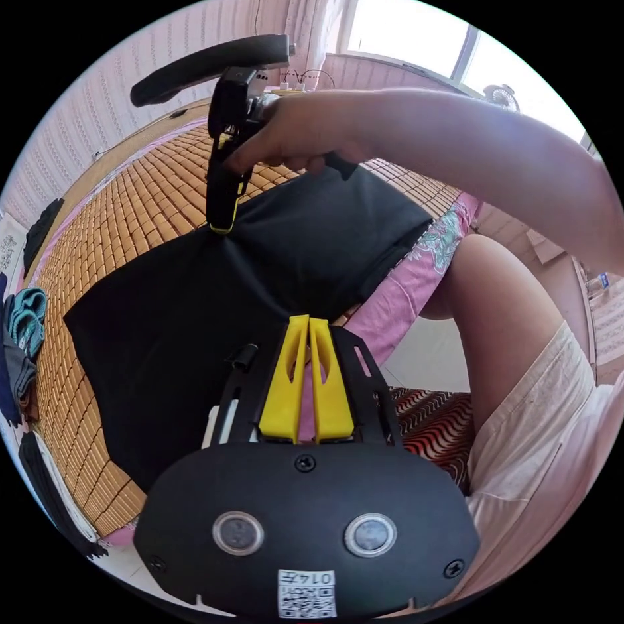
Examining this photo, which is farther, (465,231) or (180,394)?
(465,231)

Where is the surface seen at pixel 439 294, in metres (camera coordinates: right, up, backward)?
(0.278, 0.041, -0.352)

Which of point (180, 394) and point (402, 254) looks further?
point (402, 254)

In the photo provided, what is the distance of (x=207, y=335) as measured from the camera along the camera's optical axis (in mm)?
178

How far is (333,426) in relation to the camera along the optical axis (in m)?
0.061

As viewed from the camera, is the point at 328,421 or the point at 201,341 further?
the point at 201,341

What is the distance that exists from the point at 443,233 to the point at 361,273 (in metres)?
0.224

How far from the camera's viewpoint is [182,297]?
0.614 feet

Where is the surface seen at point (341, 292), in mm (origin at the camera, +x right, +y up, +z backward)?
(33, 23, -210)

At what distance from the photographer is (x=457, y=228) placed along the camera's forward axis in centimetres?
30.9

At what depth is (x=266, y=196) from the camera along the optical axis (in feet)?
0.808

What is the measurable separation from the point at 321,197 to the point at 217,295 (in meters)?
0.205

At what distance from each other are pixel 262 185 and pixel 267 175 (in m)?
0.034

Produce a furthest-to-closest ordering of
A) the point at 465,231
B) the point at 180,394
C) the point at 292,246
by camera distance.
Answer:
1. the point at 465,231
2. the point at 292,246
3. the point at 180,394

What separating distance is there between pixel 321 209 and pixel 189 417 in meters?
0.305

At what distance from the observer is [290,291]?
0.202 meters

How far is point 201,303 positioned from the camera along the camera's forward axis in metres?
0.188

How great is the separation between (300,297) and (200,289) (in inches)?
4.57

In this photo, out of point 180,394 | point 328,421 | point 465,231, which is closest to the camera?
point 328,421

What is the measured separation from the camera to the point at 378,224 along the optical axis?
24.7cm

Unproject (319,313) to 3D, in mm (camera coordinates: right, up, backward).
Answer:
(8, -2, -202)

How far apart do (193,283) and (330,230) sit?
0.183 m

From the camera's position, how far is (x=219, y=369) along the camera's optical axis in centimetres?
16.9
